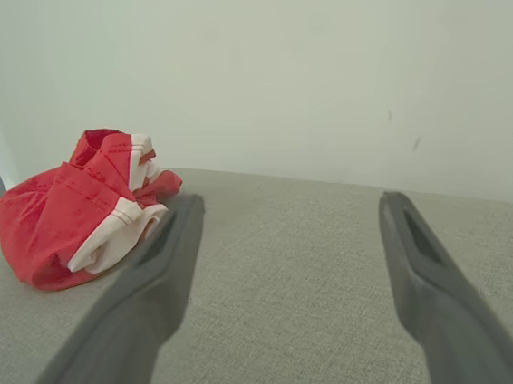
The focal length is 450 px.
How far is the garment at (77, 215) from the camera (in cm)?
37.9
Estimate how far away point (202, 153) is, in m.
0.743
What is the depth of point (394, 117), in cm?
54.4
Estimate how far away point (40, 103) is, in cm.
94.9
